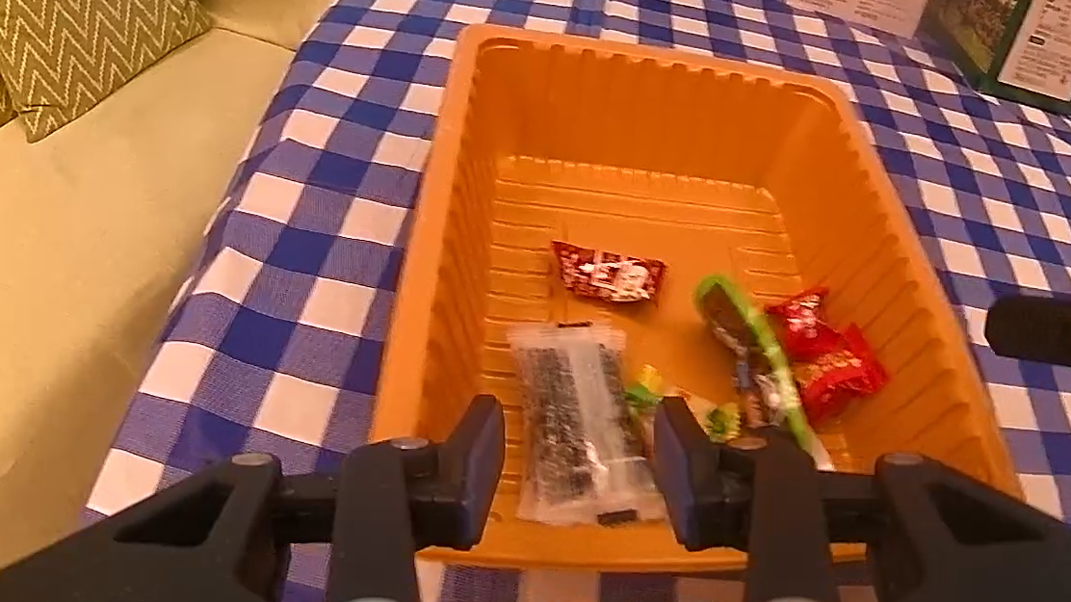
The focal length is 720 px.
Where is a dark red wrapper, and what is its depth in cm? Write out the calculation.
Location: (610, 274)
Edge pixels: (557, 268), (659, 287)
Size in pixels = √((659 − 557)² + (287 − 268)²) = 104 px
True size ≈ 4.6 cm
Depth = focal length × true size ÷ size in pixels = 720 × 4.6 ÷ 104 = 31.8 cm
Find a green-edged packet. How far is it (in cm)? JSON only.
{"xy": [747, 340], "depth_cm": 28.6}
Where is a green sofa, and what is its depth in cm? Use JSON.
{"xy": [4, 303], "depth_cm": 62.1}
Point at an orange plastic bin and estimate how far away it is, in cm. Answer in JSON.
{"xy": [447, 225], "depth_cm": 26.0}
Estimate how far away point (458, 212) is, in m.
0.280
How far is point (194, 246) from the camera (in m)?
0.753
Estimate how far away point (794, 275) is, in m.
0.363
